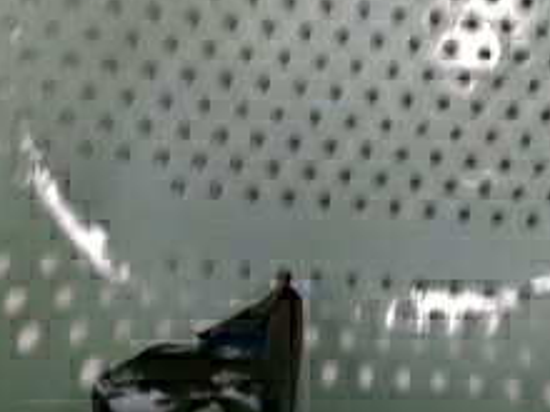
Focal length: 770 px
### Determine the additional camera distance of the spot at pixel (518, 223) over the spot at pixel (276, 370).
6 centimetres more distance.

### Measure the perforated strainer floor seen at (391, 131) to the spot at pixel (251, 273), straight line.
About 5 centimetres.

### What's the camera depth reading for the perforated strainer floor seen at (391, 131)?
Around 19 centimetres.

